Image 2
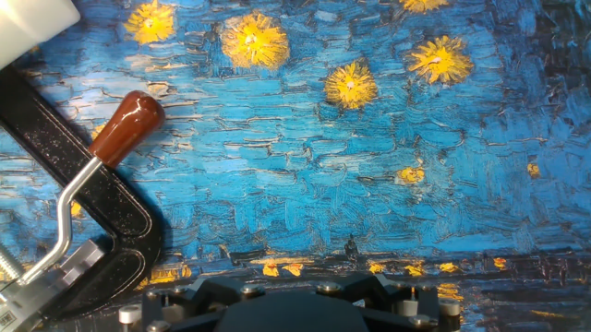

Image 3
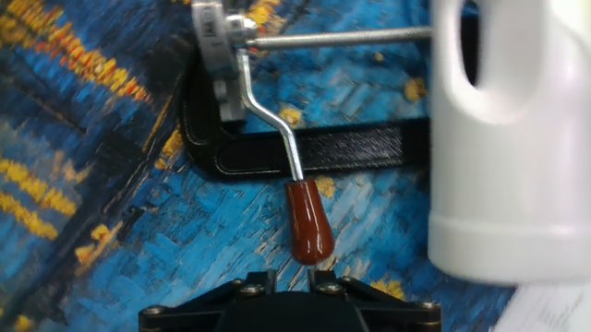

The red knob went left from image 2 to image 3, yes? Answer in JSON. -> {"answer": "no"}
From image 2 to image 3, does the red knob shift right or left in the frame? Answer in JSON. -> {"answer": "right"}
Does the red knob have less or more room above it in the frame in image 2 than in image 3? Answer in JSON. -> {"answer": "less"}
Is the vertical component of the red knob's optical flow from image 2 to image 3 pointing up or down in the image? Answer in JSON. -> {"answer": "down"}
